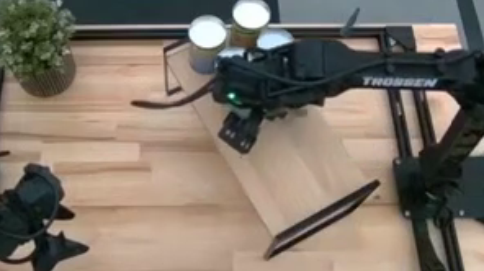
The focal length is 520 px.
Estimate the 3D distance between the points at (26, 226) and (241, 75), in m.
0.38
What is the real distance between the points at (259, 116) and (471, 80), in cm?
31.0
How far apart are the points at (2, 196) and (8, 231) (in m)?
0.10
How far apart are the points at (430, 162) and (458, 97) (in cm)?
27.1
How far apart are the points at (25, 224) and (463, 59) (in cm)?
63.0
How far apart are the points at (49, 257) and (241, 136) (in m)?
0.33
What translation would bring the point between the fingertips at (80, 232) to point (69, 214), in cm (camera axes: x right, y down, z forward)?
-2.3, -2.5, 2.0
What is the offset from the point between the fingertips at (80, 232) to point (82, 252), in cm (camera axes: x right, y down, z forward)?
1.1, 2.1, -3.9
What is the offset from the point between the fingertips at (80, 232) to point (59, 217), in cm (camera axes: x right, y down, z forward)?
-3.8, -2.1, 1.6
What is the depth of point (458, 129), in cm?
78.0
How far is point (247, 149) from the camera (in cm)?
81.1
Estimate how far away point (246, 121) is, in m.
0.82
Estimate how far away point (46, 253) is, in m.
0.71
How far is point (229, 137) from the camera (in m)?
0.81
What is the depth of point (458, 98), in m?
0.67
